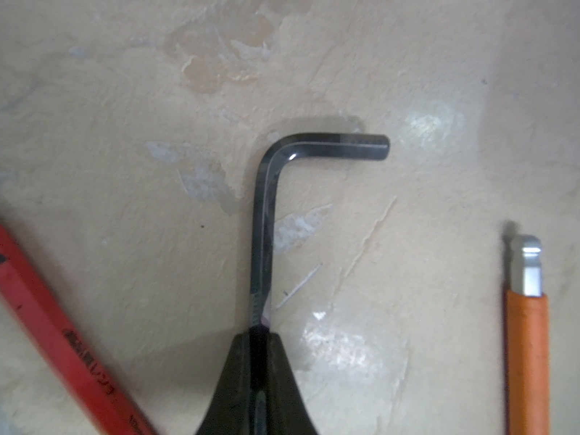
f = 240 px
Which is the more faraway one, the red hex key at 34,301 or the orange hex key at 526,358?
orange hex key
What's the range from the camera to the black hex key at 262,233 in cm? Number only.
9.3
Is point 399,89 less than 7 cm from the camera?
no
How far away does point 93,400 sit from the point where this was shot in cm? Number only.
7.9
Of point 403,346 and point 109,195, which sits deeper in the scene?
point 403,346
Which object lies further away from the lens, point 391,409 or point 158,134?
point 391,409
